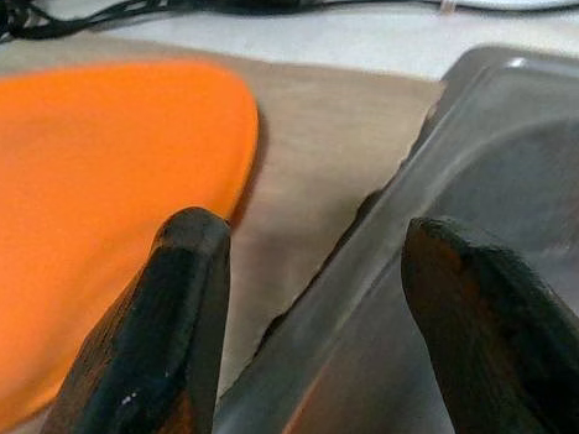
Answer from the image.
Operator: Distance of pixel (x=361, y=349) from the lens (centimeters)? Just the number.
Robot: 17.2
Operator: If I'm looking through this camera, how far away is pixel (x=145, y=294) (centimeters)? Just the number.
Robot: 6.6
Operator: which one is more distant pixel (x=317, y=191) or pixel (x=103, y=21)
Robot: pixel (x=103, y=21)
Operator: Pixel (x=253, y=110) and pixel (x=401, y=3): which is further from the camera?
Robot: pixel (x=401, y=3)
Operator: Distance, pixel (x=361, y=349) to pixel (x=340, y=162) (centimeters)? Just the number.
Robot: 7.9
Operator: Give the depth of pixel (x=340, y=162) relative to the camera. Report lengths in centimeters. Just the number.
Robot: 21.0
